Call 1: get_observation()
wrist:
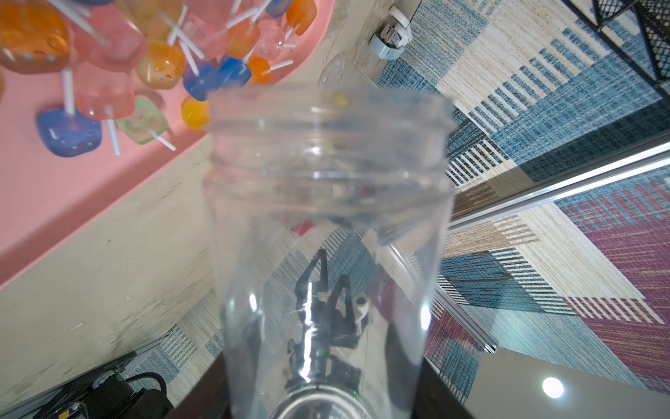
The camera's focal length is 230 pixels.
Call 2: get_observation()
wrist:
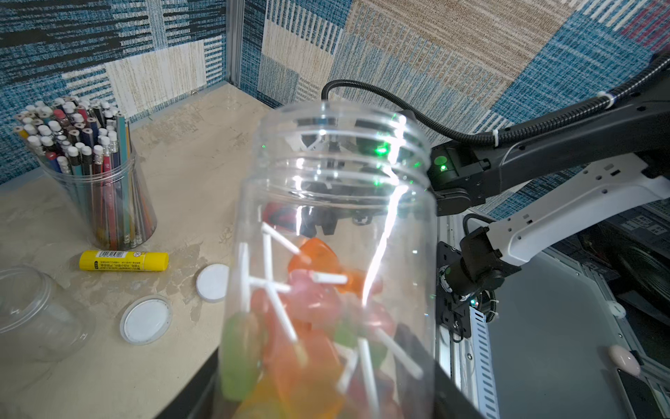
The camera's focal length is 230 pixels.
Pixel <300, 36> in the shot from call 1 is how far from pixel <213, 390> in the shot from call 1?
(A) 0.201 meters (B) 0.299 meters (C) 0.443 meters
(A) 0.201 meters
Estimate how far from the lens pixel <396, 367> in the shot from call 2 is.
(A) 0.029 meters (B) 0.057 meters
(B) 0.057 meters
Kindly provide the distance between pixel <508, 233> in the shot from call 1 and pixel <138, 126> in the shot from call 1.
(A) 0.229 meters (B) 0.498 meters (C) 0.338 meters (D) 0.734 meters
(D) 0.734 meters
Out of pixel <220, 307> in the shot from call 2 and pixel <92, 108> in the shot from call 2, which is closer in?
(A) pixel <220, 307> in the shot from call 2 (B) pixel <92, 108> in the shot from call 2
(B) pixel <92, 108> in the shot from call 2
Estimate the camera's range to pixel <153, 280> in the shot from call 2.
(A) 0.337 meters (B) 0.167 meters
(A) 0.337 meters
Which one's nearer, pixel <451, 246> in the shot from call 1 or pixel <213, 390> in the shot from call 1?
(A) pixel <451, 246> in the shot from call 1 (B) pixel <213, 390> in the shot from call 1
(B) pixel <213, 390> in the shot from call 1
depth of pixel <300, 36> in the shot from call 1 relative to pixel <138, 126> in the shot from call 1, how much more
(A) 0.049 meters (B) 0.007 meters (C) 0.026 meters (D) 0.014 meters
(A) 0.049 meters
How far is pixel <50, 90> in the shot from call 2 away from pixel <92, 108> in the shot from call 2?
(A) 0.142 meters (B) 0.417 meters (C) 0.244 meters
(C) 0.244 meters
